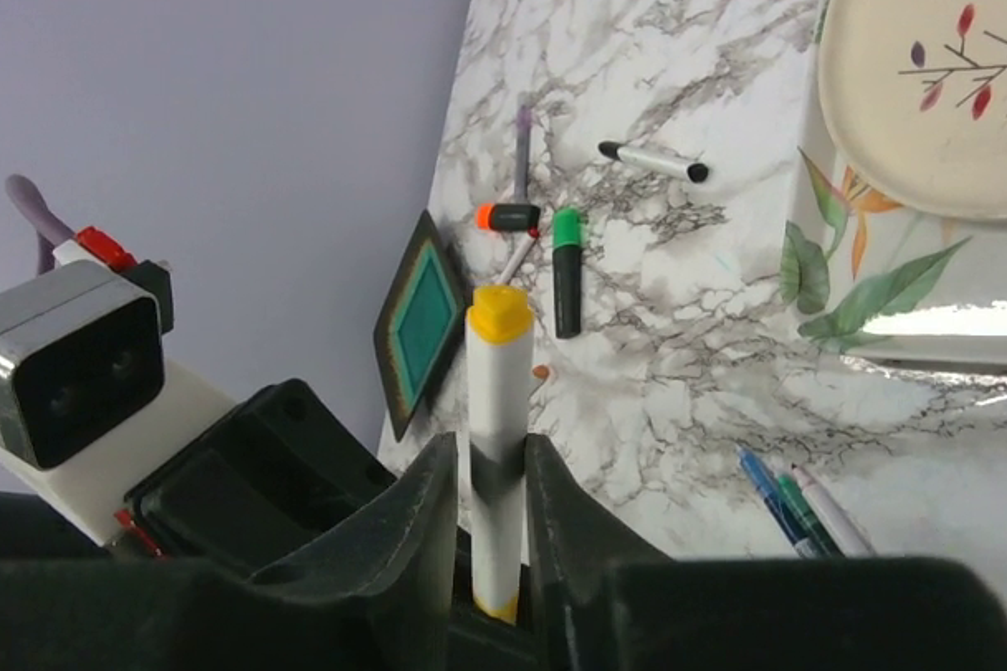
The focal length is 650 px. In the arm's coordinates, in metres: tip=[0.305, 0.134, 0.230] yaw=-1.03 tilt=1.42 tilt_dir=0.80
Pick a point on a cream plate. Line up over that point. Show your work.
Cream plate: at (931, 52)
Where the gripper would land: (974, 517)
Error right in the picture ~ 0.045 m (as if seen from straight overhead; perspective puts the point's pixel left of the landing spot)
Error up in the picture ~ 0.193 m
Picture right, in the arm's axes = (cos(yaw), sin(yaw)) = (cos(-1.03), sin(-1.03)) = (0.515, -0.857)
Picture up, in the arm's axes = (-sin(yaw), cos(yaw)) = (0.857, 0.515)
Move = error right * picture right + error up * picture up = 0.045 * (0.515, -0.857) + 0.193 * (0.857, 0.515) = (0.189, 0.061) m
Target = tip + move = (0.305, 0.134) + (0.189, 0.061) = (0.494, 0.195) m
Length of the move = sqrt(0.189**2 + 0.061**2) = 0.199 m
Already lined up (within 0.02 m)? 0.199 >= 0.02, so no
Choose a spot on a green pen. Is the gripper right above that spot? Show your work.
Green pen: at (791, 494)
Where the gripper would land: (974, 517)
Error right in the picture ~ -0.075 m
Error up in the picture ~ 0.022 m
Picture right, in the arm's axes = (cos(yaw), sin(yaw)) = (cos(-1.03), sin(-1.03)) = (0.515, -0.857)
Picture up, in the arm's axes = (-sin(yaw), cos(yaw)) = (0.857, 0.515)
Move = error right * picture right + error up * picture up = -0.075 * (0.515, -0.857) + 0.022 * (0.857, 0.515) = (-0.020, 0.076) m
Target = tip + move = (0.305, 0.134) + (-0.020, 0.076) = (0.285, 0.210) m
Length of the move = sqrt((-0.020)**2 + 0.076**2) = 0.079 m
Lined up (within 0.02 m)? 0.079 >= 0.02, so no
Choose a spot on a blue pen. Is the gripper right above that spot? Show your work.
Blue pen: at (758, 473)
Where the gripper would land: (974, 517)
Error right in the picture ~ -0.093 m
Error up in the picture ~ 0.037 m
Picture right, in the arm's axes = (cos(yaw), sin(yaw)) = (cos(-1.03), sin(-1.03)) = (0.515, -0.857)
Picture up, in the arm's axes = (-sin(yaw), cos(yaw)) = (0.857, 0.515)
Move = error right * picture right + error up * picture up = -0.093 * (0.515, -0.857) + 0.037 * (0.857, 0.515) = (-0.016, 0.099) m
Target = tip + move = (0.305, 0.134) + (-0.016, 0.099) = (0.289, 0.233) m
Length of the move = sqrt((-0.016)**2 + 0.099**2) = 0.100 m
Lined up (within 0.02 m)? 0.100 >= 0.02, so no
